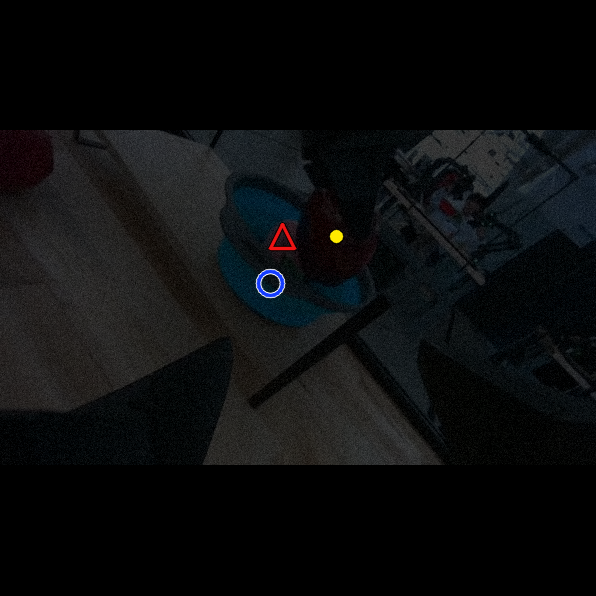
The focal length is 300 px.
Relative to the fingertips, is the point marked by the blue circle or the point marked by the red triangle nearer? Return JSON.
{"estimate": "point marked by the blue circle"}
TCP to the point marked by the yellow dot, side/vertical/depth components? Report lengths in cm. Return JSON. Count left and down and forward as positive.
{"left_cm": -1.9, "down_cm": -1.8, "forward_cm": 14.9}
